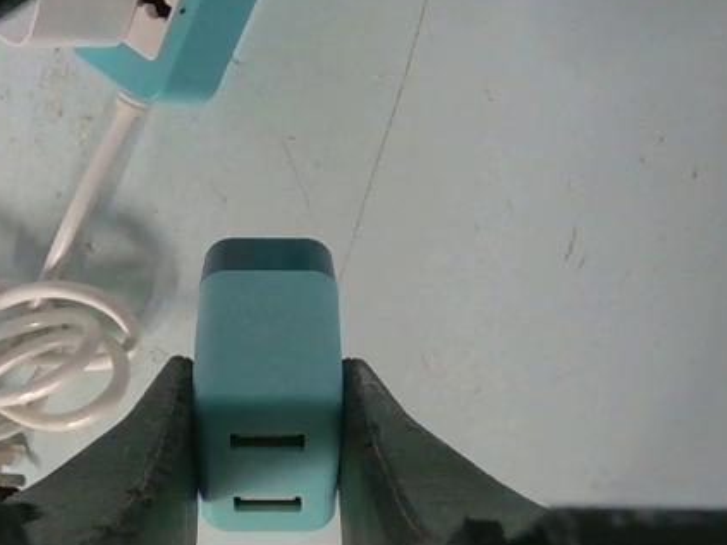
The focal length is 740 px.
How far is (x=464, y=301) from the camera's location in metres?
0.248

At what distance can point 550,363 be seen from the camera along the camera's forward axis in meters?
0.241

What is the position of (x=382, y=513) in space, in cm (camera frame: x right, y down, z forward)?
(0.2, 2.5, 7.7)

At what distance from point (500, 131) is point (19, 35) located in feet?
0.487

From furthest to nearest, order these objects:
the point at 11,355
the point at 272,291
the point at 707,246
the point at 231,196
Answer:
1. the point at 11,355
2. the point at 231,196
3. the point at 707,246
4. the point at 272,291

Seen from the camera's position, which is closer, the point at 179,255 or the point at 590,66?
the point at 590,66

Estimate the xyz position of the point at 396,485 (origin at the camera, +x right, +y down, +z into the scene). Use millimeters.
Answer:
(3, 24, 84)

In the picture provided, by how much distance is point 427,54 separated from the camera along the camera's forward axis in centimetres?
23.8

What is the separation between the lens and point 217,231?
0.282 meters

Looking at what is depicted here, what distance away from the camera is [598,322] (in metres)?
0.233

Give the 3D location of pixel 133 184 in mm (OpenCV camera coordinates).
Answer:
(-95, -36, 294)

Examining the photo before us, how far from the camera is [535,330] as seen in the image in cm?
24.1

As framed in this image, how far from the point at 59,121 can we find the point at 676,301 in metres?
0.244

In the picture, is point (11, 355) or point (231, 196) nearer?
point (231, 196)

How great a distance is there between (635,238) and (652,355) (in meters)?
0.035

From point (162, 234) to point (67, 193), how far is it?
54 mm

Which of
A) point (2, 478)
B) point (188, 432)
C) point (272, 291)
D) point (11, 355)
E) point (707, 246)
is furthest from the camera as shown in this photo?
point (2, 478)

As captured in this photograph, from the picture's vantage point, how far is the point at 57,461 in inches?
13.50

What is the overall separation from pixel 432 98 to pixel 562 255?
63 mm

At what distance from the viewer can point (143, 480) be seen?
83mm

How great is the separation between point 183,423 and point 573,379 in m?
0.161

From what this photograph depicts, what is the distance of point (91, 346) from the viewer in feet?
0.924

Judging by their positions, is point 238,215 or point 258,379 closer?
point 258,379
